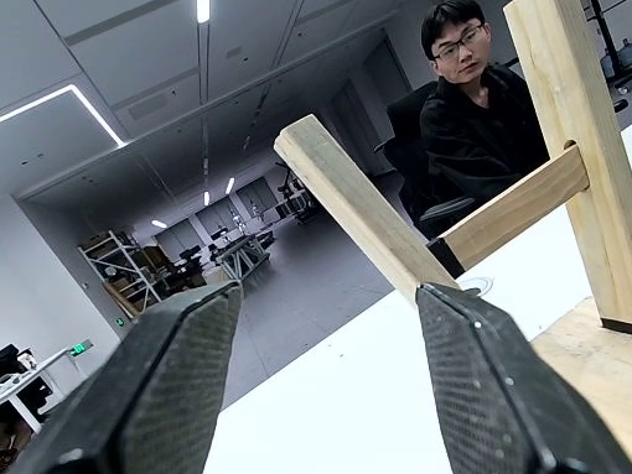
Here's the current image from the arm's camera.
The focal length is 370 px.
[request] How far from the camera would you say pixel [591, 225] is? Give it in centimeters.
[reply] About 22.8 cm.
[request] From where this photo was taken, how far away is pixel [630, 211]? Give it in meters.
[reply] Roughly 0.212 m from the viewpoint.
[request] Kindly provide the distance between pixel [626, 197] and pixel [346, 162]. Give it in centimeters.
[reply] roughly 16.6 cm
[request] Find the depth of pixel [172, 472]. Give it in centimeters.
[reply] The camera is 6.2 cm from pixel [172, 472].
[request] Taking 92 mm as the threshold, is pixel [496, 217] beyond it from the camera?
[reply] Yep
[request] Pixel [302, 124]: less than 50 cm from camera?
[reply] Yep
